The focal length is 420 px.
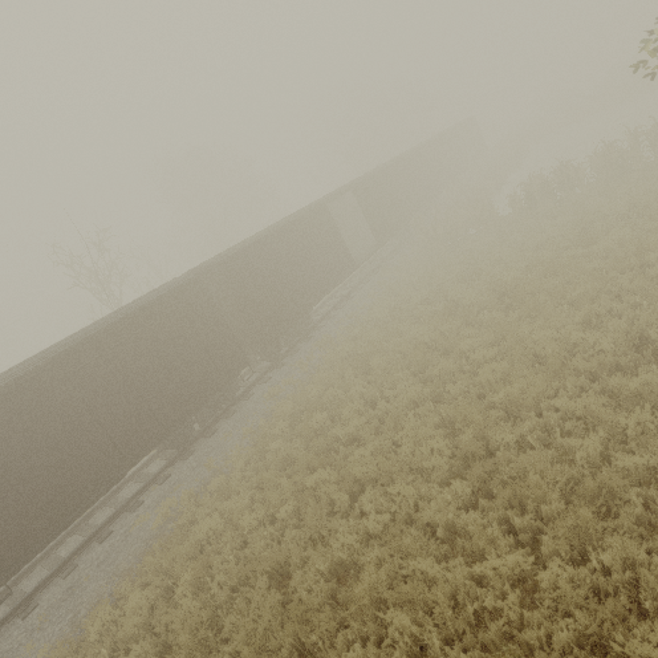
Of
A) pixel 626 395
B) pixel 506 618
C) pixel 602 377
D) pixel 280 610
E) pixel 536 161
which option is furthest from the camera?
pixel 536 161

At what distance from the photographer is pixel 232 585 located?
318 inches

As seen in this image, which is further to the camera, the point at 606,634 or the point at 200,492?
the point at 200,492

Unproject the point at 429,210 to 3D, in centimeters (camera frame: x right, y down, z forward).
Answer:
(713, -863, 3110)

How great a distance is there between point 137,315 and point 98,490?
4872mm

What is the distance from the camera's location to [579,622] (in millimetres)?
4966

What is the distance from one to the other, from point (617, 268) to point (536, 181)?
11519 millimetres

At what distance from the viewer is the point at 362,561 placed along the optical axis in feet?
22.8

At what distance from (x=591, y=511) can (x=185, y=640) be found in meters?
6.36

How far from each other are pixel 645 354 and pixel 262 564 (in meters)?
8.39

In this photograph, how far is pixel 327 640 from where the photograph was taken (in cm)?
618

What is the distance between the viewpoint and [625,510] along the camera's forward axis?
594 centimetres

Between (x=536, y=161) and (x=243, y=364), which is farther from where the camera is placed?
(x=536, y=161)

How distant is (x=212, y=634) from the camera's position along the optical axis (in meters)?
6.98

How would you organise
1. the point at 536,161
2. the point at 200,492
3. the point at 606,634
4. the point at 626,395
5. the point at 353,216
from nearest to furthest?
the point at 606,634 → the point at 626,395 → the point at 200,492 → the point at 353,216 → the point at 536,161

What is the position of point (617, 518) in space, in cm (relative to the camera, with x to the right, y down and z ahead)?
(388, 255, 609)

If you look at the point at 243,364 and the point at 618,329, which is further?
the point at 243,364

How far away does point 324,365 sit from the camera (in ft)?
51.2

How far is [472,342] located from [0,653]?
13.2m

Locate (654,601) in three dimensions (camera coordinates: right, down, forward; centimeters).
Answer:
(352, 296, 494)

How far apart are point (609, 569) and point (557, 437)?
2520 millimetres

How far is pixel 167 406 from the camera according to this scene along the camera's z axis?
12.5 metres

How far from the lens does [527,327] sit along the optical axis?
1114 centimetres
